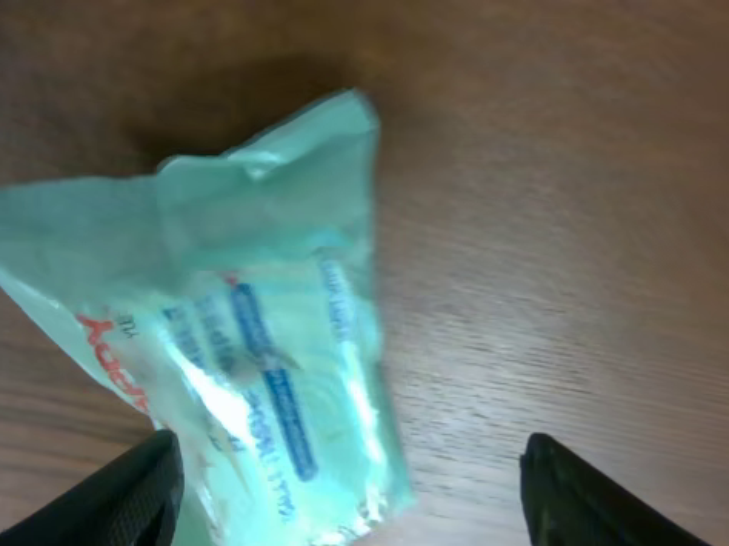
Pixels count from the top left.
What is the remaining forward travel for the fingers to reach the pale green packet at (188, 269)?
21 mm

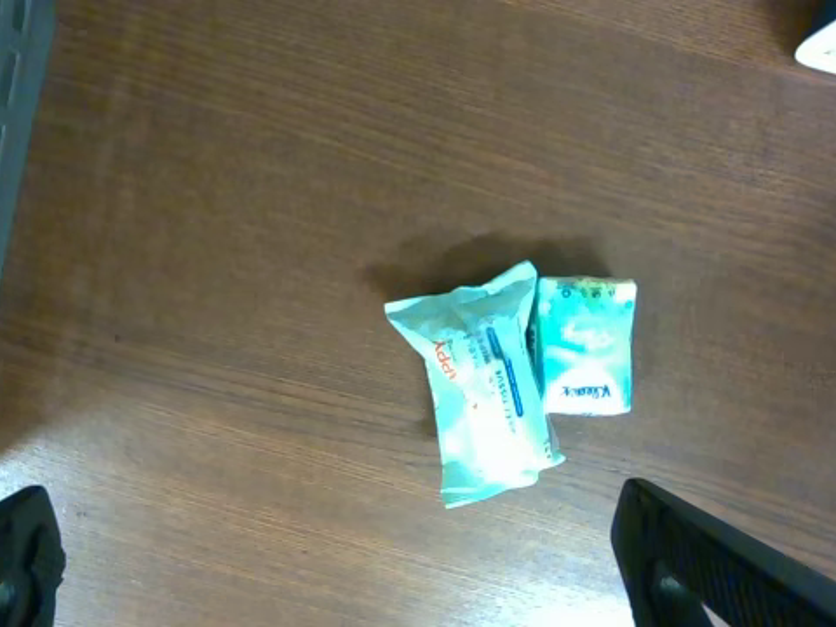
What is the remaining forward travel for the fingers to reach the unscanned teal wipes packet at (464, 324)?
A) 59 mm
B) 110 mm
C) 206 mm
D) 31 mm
C)

